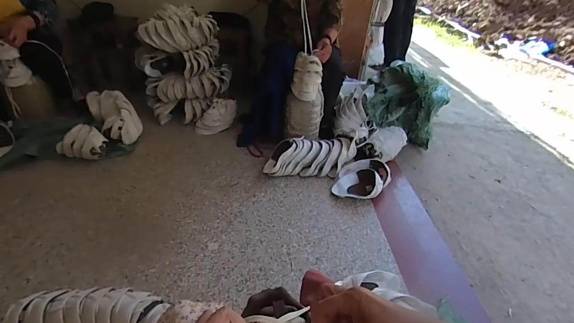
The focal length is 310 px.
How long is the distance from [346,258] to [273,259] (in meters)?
0.255

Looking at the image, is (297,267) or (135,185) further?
(135,185)

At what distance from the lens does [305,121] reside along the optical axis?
1.503 metres

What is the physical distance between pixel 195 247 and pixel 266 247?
244 millimetres

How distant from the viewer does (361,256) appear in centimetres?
108.2

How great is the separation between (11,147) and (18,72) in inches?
14.10

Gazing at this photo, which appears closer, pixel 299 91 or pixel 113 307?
pixel 113 307

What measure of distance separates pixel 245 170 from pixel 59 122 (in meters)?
1.044

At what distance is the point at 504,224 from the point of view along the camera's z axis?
1.376 metres

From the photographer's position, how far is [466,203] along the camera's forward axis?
1450mm

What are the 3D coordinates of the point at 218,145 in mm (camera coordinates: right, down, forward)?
(-362, -87, 1618)

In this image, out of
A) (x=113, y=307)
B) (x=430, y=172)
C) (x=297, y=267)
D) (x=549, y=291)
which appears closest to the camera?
(x=113, y=307)

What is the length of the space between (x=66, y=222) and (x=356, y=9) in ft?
7.187

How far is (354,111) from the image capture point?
5.545 ft

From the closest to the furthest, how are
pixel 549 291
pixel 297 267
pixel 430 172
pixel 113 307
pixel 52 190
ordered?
pixel 113 307, pixel 297 267, pixel 549 291, pixel 52 190, pixel 430 172

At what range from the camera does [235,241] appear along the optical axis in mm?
1096

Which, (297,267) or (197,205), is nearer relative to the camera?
(297,267)

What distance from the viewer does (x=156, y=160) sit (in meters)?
1.473

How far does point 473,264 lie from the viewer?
113.8cm

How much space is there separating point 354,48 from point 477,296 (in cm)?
190.3

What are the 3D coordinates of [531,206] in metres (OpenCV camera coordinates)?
(1.293, 0.237, 1.643)

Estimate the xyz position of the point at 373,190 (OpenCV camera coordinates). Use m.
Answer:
(0.367, 0.122, 1.305)

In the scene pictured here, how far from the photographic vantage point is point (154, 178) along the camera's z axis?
1369 mm
